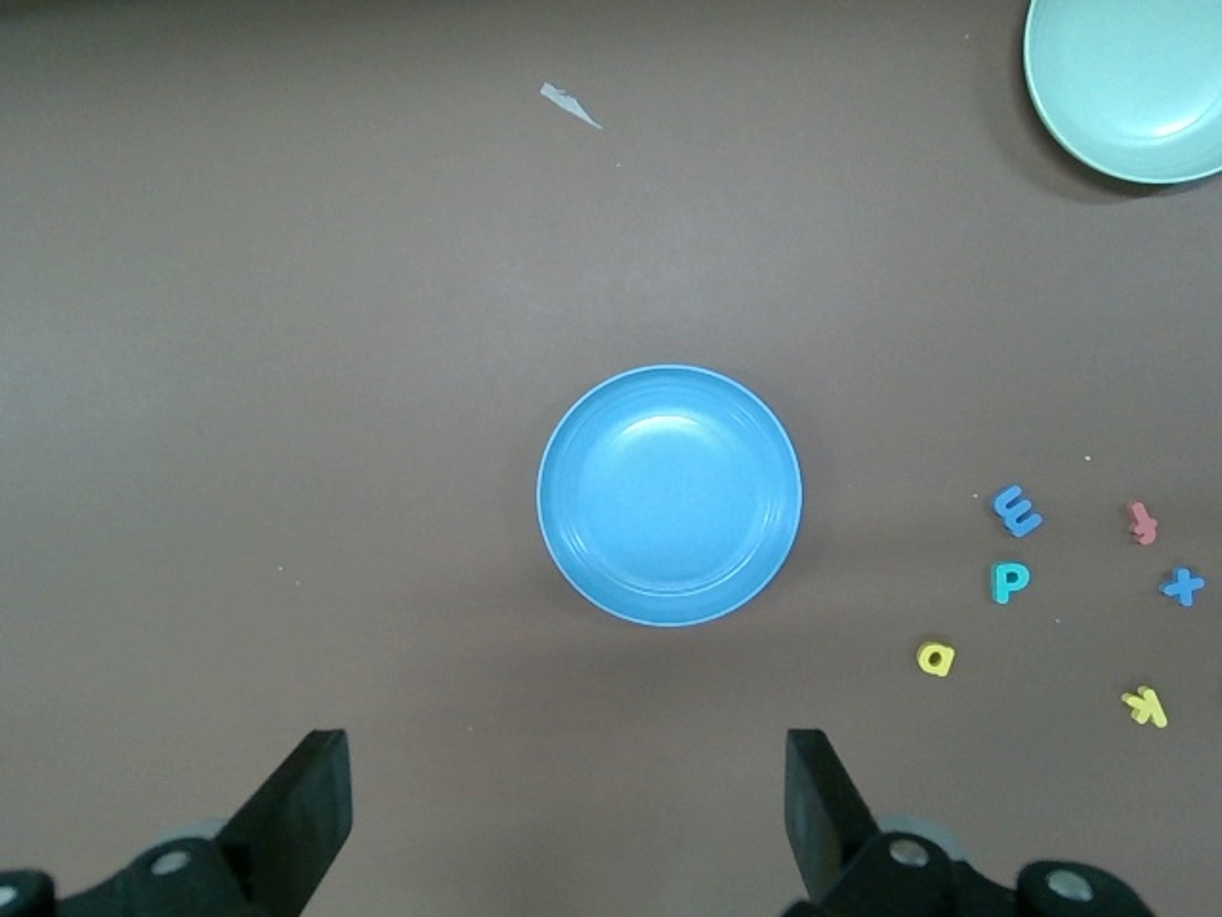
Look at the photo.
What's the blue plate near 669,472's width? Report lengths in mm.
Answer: The real width of the blue plate near 669,472 is roughly 197 mm.
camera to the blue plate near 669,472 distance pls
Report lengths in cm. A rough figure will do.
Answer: The camera sees the blue plate near 669,472 at a depth of 57 cm.
